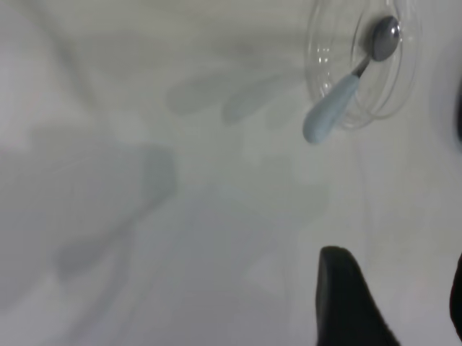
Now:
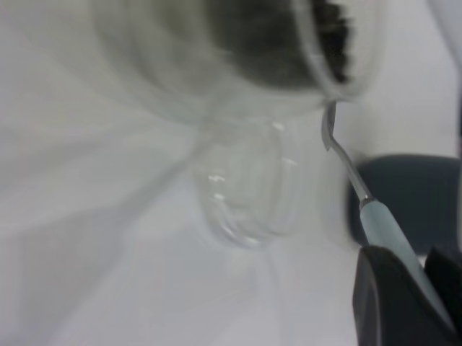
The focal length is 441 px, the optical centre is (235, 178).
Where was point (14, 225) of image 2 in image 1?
[176, 58]
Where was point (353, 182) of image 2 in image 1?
out of view
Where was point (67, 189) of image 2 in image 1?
[213, 37]
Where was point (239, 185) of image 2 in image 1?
[349, 65]
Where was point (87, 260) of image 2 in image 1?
[222, 99]
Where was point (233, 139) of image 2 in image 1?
[351, 19]
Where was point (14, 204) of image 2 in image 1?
[177, 41]
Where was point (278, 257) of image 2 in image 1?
[375, 141]
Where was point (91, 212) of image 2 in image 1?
[228, 61]
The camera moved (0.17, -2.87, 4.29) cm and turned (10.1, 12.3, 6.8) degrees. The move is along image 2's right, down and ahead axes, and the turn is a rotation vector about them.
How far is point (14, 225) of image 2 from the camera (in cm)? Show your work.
Match in image 1: (176, 58)
Lens distortion: small
With the camera's turn undone = (176, 58) rotated by (-10.1, -12.3, -6.8) degrees = (69, 148)
Parallax in y = 148 − 225 = -77 px
Pixels from centre = 148 − 178 = -30 px
Depth = (focal length × move down − pixels from centre × move ahead) ÷ parallax = (441 × (-2.87) − (-30) × 4.29) ÷ (-77) = (-1265.67 − (-128.7)) ÷ (-77) = -1136.97 ÷ (-77) = 14.8 cm
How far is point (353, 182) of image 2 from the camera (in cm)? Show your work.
Match in image 1: out of view, so can't triangulate
Depth ≈ 39.5 cm
